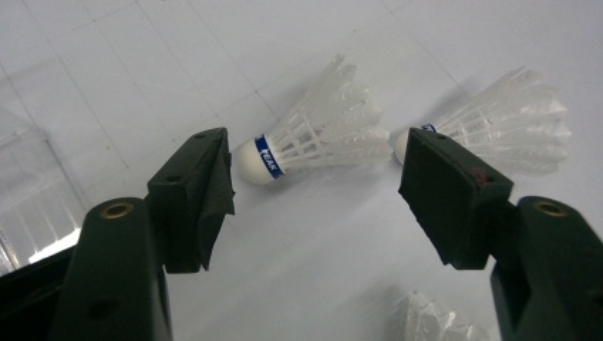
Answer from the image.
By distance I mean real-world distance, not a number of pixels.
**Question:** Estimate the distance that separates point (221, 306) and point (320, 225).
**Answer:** ~7.0 cm

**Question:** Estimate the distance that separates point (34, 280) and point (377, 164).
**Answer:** ~17.0 cm

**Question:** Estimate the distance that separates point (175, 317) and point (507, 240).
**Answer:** ~15.6 cm

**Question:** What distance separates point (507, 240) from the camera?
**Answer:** About 7.2 cm from the camera.

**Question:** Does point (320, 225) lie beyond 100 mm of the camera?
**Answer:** Yes

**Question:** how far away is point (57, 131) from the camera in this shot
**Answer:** Close to 18.1 cm.

